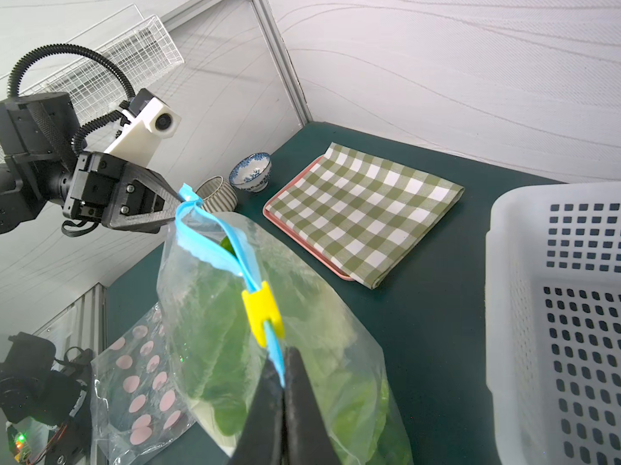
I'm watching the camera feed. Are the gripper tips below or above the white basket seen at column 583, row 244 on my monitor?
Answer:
Below.
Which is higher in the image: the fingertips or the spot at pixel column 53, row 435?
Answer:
The fingertips.
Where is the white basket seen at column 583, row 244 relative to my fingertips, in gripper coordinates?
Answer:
12.5 inches right, then 3.2 inches down, then 7.5 inches forward.
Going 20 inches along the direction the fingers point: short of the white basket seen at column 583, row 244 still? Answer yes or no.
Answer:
No.
